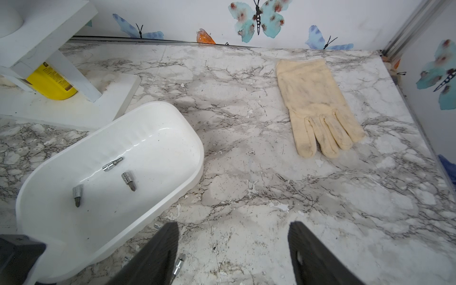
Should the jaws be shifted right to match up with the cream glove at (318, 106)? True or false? true
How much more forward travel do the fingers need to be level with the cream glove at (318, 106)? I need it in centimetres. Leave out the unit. 27.3
